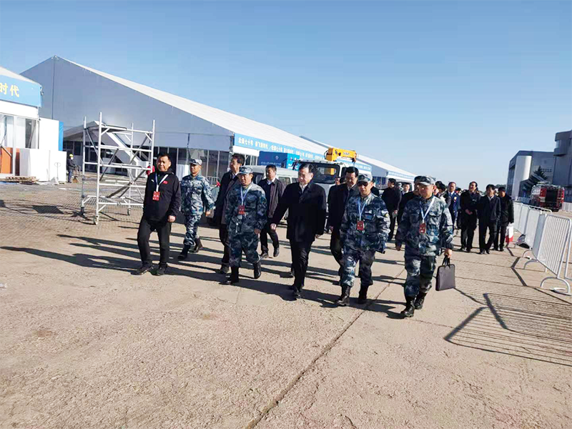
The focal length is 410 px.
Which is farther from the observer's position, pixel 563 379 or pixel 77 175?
pixel 77 175

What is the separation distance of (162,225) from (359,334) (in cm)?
346

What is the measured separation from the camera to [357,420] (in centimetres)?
285

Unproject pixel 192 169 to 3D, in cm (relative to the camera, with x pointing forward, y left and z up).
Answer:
(788, 182, 87)

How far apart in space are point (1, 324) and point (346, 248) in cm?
397

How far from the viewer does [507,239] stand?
12.9 m

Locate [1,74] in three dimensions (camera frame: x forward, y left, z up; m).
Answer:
(20.20, 14.17, 7.01)

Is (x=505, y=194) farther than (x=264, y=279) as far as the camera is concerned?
Yes

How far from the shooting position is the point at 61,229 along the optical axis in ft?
30.2

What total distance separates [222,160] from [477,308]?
2307cm

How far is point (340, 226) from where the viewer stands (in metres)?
6.14

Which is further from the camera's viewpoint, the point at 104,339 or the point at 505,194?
the point at 505,194

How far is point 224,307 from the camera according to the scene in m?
4.98

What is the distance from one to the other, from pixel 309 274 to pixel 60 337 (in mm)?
4238

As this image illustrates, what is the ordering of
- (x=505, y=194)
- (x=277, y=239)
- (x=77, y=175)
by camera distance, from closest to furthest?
(x=277, y=239) < (x=505, y=194) < (x=77, y=175)

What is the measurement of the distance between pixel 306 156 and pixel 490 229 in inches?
878

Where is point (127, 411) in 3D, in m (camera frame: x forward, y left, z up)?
(2.74, 1.07, -1.33)

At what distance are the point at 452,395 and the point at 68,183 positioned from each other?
80.5ft

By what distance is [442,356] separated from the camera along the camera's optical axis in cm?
409

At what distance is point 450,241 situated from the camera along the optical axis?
5203 millimetres

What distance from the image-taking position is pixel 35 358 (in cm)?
335

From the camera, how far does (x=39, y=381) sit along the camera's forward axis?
302 cm

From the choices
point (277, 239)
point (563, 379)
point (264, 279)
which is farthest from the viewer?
point (277, 239)
